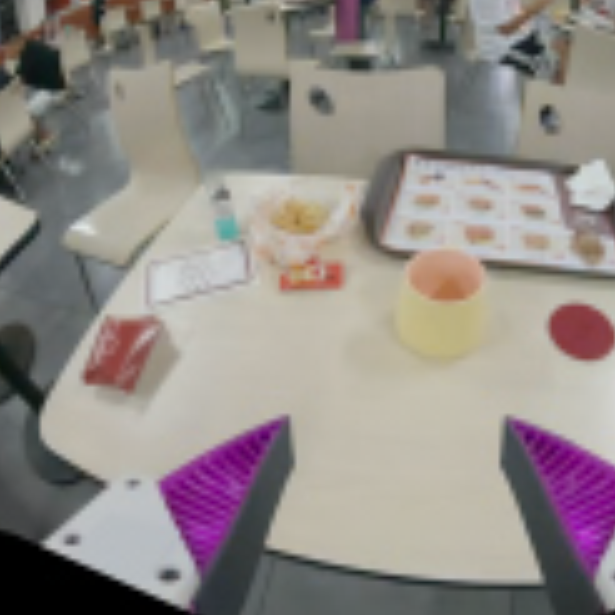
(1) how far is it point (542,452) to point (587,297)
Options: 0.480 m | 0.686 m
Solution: 0.480 m
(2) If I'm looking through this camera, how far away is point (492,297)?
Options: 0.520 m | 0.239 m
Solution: 0.520 m
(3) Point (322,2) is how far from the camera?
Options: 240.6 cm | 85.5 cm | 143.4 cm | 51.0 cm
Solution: 240.6 cm
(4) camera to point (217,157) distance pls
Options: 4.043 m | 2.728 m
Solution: 2.728 m
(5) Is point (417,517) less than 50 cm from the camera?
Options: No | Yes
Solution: Yes
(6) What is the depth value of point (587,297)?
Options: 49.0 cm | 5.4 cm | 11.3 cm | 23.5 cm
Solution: 49.0 cm
